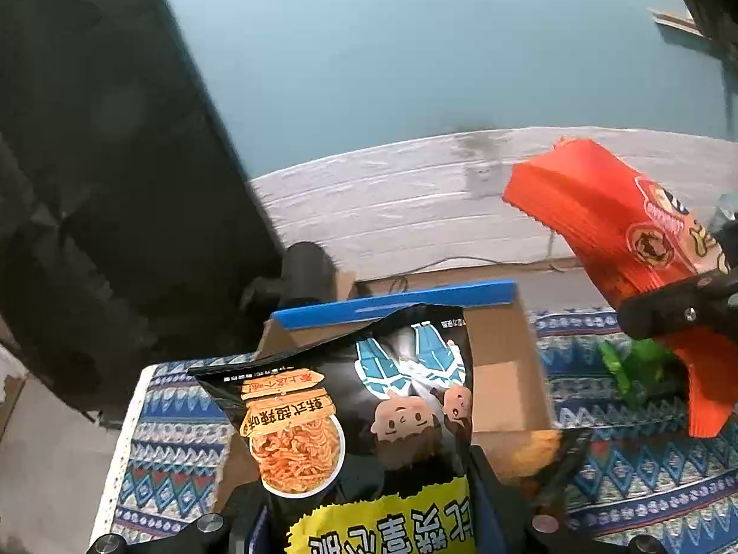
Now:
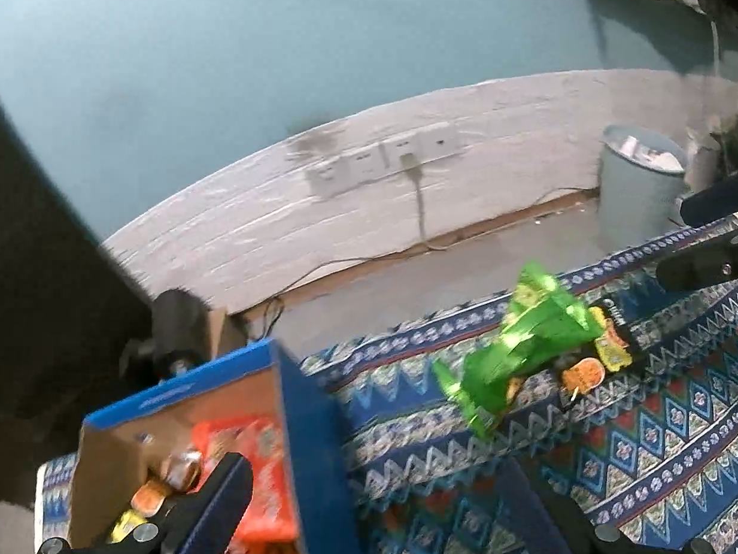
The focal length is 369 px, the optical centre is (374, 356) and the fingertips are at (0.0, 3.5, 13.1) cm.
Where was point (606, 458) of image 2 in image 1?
[729, 441]
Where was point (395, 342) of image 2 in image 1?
[572, 320]
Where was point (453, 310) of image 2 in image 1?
[614, 308]
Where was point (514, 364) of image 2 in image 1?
[668, 352]
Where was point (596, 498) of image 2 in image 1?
[722, 466]
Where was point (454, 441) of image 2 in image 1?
[612, 405]
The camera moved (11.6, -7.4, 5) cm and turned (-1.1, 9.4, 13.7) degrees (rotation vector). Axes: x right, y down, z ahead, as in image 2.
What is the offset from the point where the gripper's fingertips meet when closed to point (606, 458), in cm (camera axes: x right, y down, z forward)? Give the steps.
In image 1: (729, 441)
Lens distortion: too large to triangulate
Depth by eye ~ 24.9 cm
Right of the camera ~ 18.9 cm
Down from the camera ~ 8.3 cm
From the fingertips = (right, down, depth) - fingertips = (18.9, 8.3, 24.9) - (0.0, 3.5, 13.1) = (18.9, 4.8, 11.8) cm
Between the fingers? no
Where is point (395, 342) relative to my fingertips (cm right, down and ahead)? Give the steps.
In image 1: (572, 320)
Lens distortion: too large to triangulate
Depth by eye ~ 32.8 cm
Right of the camera = (x - centre x) * depth / focal length = (395 - 374) * 32.8 / 369 = 1.9 cm
Down from the camera = (y - centre y) * depth / focal length = (342 - 356) * 32.8 / 369 = -1.2 cm
From the fingertips = (right, down, depth) - fingertips = (1.9, -1.2, 32.8) - (0.0, 3.5, 13.1) = (1.9, -4.7, 19.7) cm
Between the fingers? no
